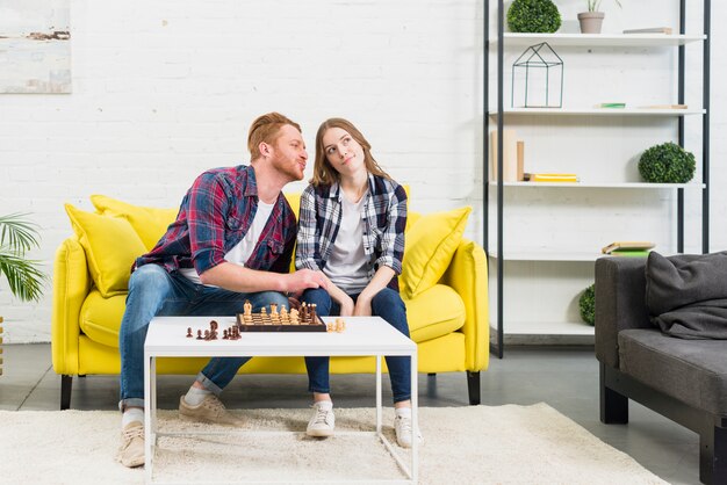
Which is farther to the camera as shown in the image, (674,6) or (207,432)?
(674,6)

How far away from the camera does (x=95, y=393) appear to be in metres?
3.48

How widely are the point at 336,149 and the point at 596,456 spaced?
4.14 ft

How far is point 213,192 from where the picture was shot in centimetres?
280

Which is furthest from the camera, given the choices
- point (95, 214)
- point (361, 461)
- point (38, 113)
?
point (38, 113)

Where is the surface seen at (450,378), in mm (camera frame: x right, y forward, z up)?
(362, 3869, -571)

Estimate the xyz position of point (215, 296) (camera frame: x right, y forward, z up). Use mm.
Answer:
(-481, 3000, -175)

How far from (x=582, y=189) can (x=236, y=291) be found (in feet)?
8.07

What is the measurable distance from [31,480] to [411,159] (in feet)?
9.14

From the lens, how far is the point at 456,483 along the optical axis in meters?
2.37

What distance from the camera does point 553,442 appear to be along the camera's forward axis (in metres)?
2.77

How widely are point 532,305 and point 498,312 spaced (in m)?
0.47

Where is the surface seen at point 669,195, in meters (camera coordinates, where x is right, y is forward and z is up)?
(1.60, 4.84, 0.25)

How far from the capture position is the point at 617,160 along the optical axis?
188 inches

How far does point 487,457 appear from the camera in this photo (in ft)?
8.57

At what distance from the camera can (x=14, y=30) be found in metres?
4.49

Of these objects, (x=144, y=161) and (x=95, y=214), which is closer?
(x=95, y=214)

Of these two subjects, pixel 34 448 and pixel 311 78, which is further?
pixel 311 78

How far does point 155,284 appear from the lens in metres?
2.76

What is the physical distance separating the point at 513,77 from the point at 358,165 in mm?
1909

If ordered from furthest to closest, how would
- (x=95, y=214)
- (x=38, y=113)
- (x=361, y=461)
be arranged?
(x=38, y=113), (x=95, y=214), (x=361, y=461)

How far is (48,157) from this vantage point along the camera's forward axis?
15.0 ft

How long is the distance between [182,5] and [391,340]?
9.48 ft
